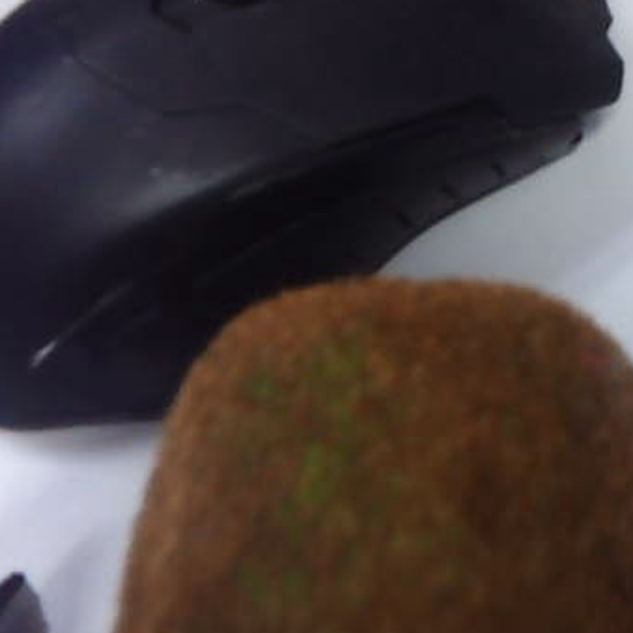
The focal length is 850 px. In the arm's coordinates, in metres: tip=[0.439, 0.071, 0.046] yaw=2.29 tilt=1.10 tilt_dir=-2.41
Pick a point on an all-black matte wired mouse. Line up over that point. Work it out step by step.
All-black matte wired mouse: at (236, 127)
Spot straight below the gripper: (375, 611)
Offset right in the image ≈ -0.019 m
Offset up in the image ≈ 0.053 m
Image right, in the arm's axes = (cos(yaw), sin(yaw)) = (cos(2.29), sin(2.29)) = (-0.659, 0.752)
Image up, in the arm's axes = (-sin(yaw), cos(yaw)) = (-0.752, -0.659)
Move = offset right × image right + offset up × image up = -0.019 × (-0.659, 0.752) + 0.053 × (-0.752, -0.659) = (-0.027, -0.049) m
New position = tip + move = (0.439, 0.071) + (-0.027, -0.049) = (0.412, 0.022) m
Distance to move = √((-0.027)² + (-0.049)²) = 0.056 m
Lined up already (within 0.02 m)? 0.056 ≥ 0.02, so no
